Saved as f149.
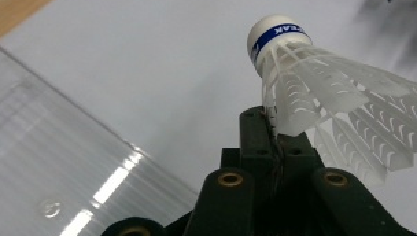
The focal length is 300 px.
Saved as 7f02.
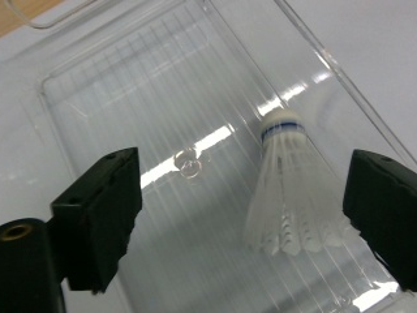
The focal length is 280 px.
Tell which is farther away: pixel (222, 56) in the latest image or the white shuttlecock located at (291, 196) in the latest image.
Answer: pixel (222, 56) in the latest image
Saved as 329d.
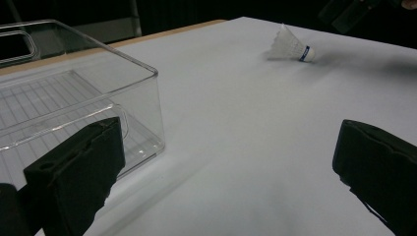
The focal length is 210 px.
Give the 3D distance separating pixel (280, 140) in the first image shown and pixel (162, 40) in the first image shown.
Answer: 297 mm
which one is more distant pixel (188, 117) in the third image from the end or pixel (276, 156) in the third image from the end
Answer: pixel (188, 117) in the third image from the end
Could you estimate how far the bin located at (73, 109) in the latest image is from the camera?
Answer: 123 mm
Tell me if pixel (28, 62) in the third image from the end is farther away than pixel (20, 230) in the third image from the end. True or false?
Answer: true
